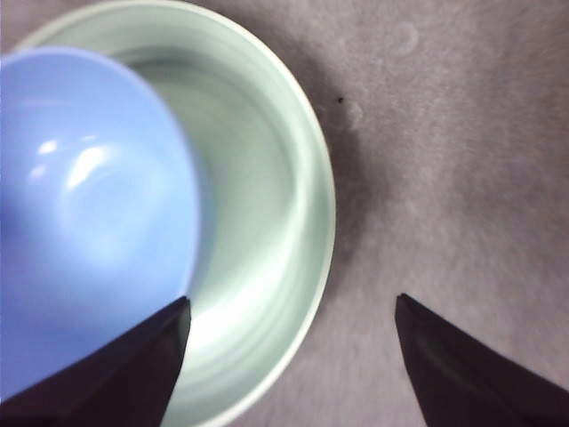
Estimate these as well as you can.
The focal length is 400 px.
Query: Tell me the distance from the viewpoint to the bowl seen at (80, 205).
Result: approximately 21.5 cm
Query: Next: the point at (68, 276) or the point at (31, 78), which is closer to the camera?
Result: the point at (31, 78)
